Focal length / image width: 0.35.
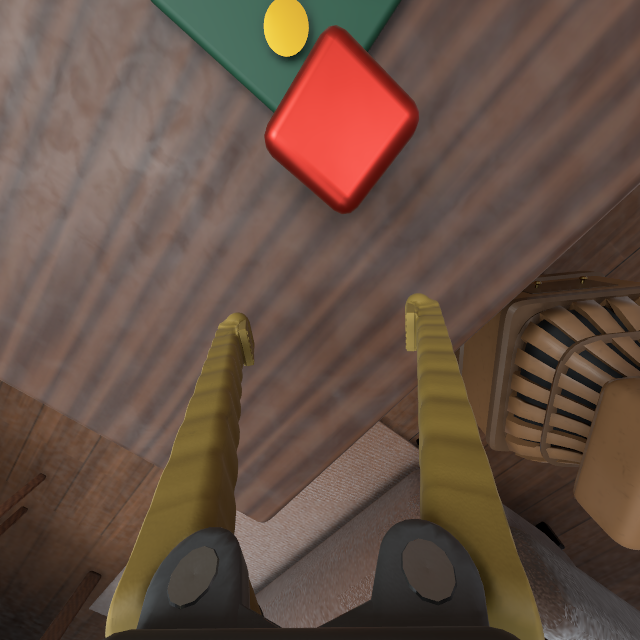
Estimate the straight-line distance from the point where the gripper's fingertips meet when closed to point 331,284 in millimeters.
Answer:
63

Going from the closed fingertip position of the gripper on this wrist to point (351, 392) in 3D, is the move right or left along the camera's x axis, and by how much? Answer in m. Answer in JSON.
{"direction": "right", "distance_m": 0.035}

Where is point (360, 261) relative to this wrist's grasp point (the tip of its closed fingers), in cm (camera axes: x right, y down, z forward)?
(3.8, -6.7, 3.7)

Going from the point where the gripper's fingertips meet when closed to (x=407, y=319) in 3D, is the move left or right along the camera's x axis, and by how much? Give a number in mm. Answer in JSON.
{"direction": "right", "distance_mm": 60}

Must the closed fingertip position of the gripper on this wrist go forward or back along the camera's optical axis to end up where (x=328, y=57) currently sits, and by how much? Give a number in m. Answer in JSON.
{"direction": "back", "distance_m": 0.090}

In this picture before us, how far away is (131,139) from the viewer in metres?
0.241

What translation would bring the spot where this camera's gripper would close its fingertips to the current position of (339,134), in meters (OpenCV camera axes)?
(0.006, -0.120, -0.078)

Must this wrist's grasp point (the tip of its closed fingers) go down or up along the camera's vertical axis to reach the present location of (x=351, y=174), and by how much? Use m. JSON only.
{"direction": "up", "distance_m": 0.098}

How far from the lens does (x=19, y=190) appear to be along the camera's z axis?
26.0cm

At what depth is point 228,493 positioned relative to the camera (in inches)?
3.24

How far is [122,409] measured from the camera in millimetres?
348

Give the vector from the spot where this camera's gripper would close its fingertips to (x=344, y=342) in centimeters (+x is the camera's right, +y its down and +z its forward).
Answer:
(2.3, 2.4, 6.8)

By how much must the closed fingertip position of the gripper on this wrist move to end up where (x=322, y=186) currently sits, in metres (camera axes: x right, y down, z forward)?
(-0.005, -0.093, -0.067)

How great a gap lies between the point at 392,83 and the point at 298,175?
0.075 m

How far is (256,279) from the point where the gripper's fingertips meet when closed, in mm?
104

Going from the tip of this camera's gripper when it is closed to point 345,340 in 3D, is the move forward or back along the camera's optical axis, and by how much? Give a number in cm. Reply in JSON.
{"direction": "forward", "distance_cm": 6.8}

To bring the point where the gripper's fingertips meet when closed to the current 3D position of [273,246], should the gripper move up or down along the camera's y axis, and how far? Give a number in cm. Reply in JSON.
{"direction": "up", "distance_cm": 8.3}

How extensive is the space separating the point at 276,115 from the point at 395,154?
80 mm

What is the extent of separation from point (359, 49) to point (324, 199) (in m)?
0.081

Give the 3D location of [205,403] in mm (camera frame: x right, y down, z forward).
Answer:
(-51, 37, 110)
